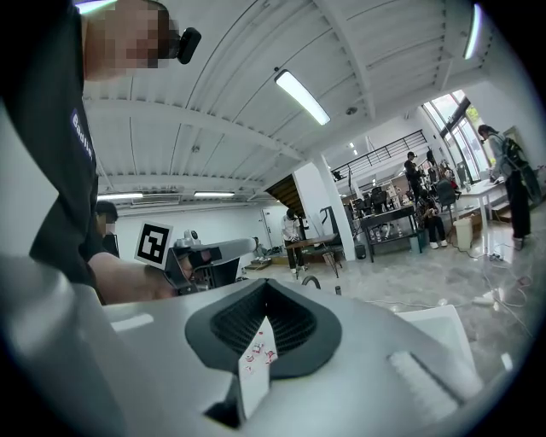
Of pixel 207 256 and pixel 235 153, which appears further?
pixel 235 153

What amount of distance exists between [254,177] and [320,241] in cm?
272.0

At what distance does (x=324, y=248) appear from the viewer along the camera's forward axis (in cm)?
323.7

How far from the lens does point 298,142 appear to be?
107.75 inches

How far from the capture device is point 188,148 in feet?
6.317

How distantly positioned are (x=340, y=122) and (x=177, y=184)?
3925 mm

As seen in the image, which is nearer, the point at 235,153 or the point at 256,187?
the point at 235,153

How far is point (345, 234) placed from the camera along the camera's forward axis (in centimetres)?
266.1

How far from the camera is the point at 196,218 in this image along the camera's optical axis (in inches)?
160.10

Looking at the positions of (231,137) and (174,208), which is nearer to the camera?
(231,137)

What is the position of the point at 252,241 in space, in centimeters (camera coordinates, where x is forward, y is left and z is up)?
(20.3, 2.8, -4.3)

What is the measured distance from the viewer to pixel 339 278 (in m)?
2.002

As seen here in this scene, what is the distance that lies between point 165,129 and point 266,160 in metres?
2.091

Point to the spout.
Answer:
(313, 280)

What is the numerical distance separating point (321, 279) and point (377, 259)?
1.213 meters

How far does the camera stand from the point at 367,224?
6.902 ft

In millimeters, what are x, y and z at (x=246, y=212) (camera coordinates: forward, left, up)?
(5202, 999, 105)

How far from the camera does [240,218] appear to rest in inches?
197.23
